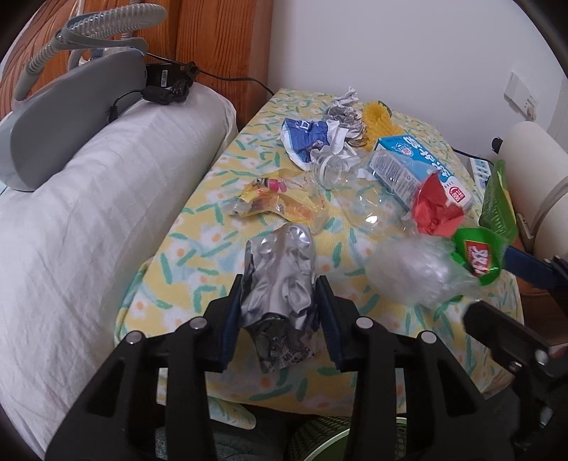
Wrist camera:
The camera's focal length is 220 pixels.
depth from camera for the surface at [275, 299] 8.7 cm.
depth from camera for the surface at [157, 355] 6.2 cm.
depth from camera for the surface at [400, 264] 11.0 cm.
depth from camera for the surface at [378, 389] 4.5 cm.
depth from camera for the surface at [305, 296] 9.5 cm.
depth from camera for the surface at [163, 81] 25.3 cm.
